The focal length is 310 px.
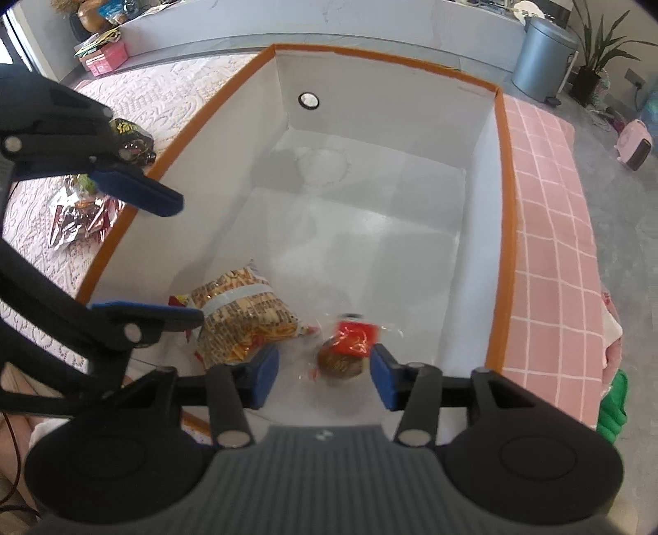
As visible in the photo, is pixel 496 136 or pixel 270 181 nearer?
pixel 496 136

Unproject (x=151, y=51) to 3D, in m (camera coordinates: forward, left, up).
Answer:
(1.475, 1.219, 1.590)

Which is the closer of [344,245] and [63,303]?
[63,303]

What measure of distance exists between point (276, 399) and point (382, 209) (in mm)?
205

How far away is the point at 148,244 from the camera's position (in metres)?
0.199

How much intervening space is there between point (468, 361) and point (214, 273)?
23.3cm

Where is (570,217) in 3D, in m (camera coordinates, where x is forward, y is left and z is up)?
(0.302, -0.318, 0.079)

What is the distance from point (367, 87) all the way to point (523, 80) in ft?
4.518

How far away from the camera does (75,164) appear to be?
0.350ft

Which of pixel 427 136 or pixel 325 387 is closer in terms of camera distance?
pixel 325 387

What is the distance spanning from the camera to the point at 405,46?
1201 mm

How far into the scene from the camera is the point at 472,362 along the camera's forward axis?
16.4cm

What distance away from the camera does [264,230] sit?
0.302m

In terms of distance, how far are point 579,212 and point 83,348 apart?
1.639 feet

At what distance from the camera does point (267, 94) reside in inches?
10.89

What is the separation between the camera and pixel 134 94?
45.6cm

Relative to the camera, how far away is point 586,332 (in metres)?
0.244

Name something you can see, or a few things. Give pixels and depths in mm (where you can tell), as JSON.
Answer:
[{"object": "orange-rimmed white box", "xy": [503, 231], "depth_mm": 171}, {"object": "foil packets", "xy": [78, 214], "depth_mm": 311}, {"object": "lace cloth", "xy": [164, 99]}]
